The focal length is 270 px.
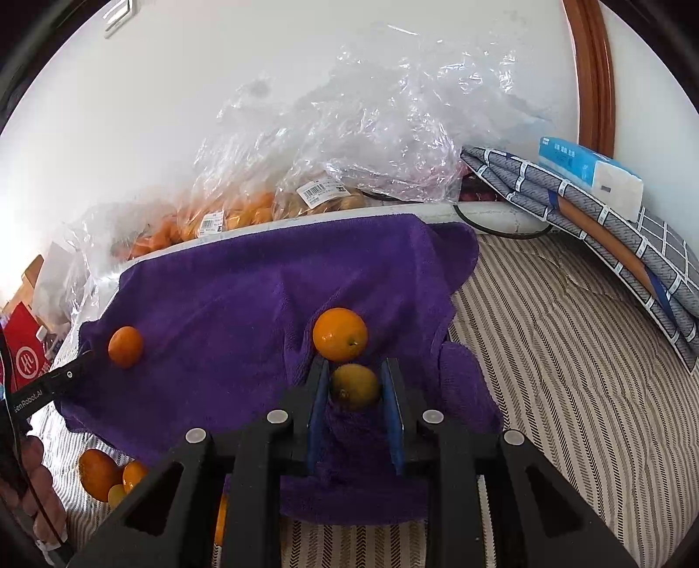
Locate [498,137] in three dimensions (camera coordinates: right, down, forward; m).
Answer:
(0.126, -0.140, 0.180)

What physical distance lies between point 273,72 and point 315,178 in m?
0.188

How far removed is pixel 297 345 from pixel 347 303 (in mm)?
46

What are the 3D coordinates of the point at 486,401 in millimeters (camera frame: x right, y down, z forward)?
(60, 48, 106)

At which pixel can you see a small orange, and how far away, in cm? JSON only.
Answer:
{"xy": [126, 346], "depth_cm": 17.0}

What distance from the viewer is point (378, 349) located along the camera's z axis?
157 millimetres

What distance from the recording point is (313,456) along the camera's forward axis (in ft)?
0.222

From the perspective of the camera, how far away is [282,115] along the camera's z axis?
294 mm

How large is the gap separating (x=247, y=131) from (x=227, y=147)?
1.49 inches

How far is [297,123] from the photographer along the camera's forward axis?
11.60 inches

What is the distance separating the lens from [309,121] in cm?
29.0

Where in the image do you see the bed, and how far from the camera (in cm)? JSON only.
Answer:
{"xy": [568, 372], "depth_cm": 12.5}

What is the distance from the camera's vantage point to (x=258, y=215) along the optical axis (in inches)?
11.84

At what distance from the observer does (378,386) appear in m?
0.109

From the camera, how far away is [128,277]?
243 mm

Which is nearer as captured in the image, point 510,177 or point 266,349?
point 266,349

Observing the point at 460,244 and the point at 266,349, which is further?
the point at 460,244

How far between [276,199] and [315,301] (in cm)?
17.4

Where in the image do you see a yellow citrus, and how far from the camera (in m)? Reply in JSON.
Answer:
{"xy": [355, 387], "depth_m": 0.105}
